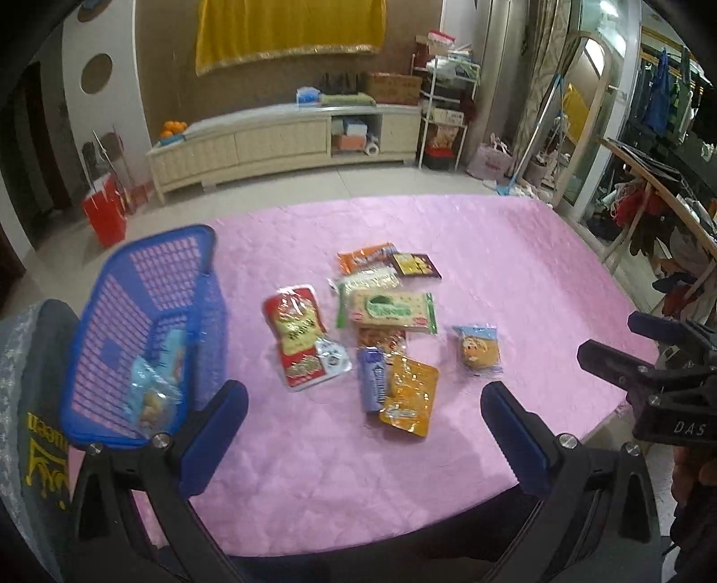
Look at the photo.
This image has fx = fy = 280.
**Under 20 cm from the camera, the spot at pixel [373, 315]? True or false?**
False.

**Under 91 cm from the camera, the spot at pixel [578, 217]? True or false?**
False.

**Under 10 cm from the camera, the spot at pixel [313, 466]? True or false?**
False.

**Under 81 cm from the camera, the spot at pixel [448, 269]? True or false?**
True.

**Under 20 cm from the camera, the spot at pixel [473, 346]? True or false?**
False.

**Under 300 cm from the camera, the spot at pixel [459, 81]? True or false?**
True.

